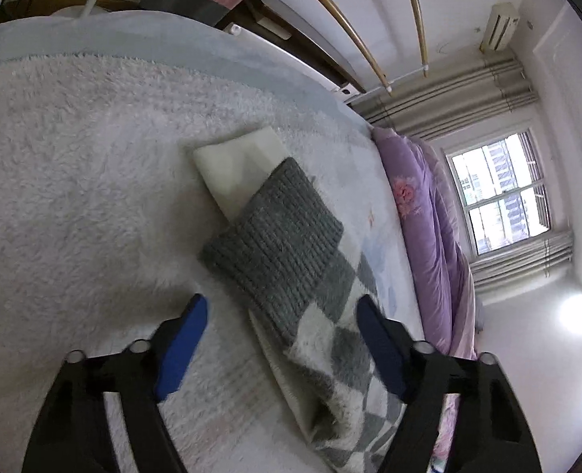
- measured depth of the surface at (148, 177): 12.3 centimeters
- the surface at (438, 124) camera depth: 213.0 centimeters
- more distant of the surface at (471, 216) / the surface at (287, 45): the surface at (471, 216)
